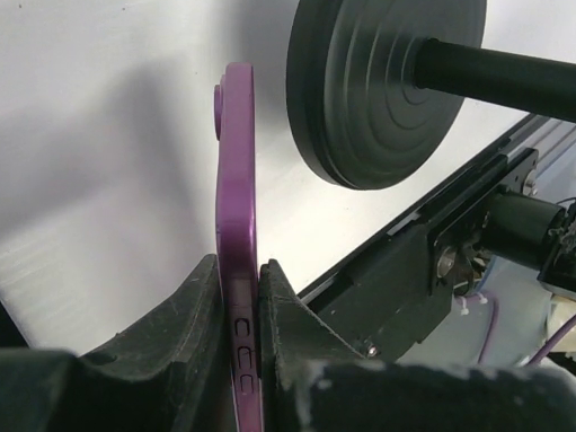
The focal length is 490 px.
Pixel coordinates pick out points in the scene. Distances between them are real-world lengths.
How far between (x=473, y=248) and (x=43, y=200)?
401mm

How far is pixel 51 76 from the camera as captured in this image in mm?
161

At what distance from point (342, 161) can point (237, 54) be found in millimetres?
72

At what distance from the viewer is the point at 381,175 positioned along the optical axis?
0.690 ft

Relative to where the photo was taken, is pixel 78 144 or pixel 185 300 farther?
pixel 78 144

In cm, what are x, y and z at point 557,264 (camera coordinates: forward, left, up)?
(40.1, -21.5, -3.9)

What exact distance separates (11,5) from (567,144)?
626 mm

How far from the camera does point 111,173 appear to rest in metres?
0.19

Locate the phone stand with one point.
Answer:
(387, 49)

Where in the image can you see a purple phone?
(236,173)

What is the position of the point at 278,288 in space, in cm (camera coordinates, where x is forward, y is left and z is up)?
(11.3, 0.2, -1.7)

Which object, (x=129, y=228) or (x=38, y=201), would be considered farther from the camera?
(x=129, y=228)

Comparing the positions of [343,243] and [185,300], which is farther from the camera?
[343,243]

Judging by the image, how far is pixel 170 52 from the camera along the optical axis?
0.625 feet

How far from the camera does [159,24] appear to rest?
183mm

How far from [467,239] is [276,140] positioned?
26.8 centimetres

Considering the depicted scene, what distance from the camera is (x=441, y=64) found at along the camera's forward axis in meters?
0.18

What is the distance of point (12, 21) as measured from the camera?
5.83 inches

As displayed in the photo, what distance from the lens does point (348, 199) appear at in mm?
314
